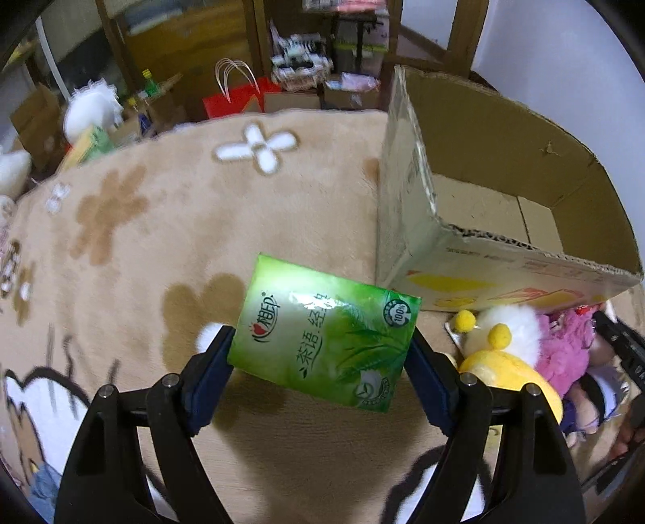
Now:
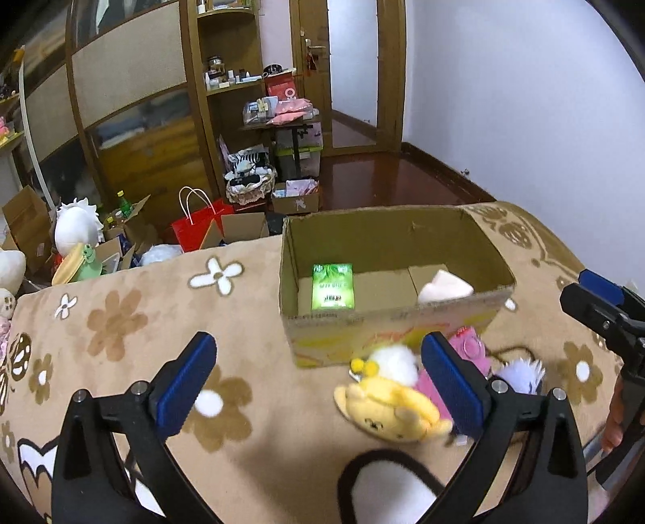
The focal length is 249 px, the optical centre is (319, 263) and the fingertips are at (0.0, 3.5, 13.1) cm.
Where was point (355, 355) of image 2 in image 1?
[471, 305]
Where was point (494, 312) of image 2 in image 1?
[610, 298]
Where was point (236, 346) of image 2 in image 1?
[276, 252]
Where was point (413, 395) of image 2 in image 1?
[546, 387]
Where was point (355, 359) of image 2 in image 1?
[466, 311]
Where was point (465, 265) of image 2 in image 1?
[576, 222]
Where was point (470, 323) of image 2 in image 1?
[591, 301]
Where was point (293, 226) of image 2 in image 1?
[410, 82]
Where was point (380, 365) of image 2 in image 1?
[512, 332]
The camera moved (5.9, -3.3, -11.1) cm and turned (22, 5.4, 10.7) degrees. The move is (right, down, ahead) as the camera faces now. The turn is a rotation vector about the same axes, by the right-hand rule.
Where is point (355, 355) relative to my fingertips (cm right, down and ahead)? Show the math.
Match in image 1: (471, 305)
Lens distortion: too large to triangulate
Depth ≈ 24.8 cm
Right of the camera ≈ 3.8 cm
Down from the camera ≈ 9.7 cm
From the fingertips = (right, down, depth) − fingertips = (3.8, 9.7, 24.8) − (0.0, 3.5, 13.1) = (3.8, 6.2, 11.7) cm
Between the fingers? no
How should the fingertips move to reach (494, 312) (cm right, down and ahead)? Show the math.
Match in image 1: (610, 298)
Lens distortion: too large to triangulate
Depth ≈ 22.2 cm
Right of the camera ≈ 19.4 cm
Down from the camera ≈ 5.5 cm
From the fingertips = (right, down, depth) − fingertips = (19.4, 5.5, 22.2) − (0.0, 3.5, 13.1) = (19.4, 2.0, 9.1) cm
Between the fingers? no
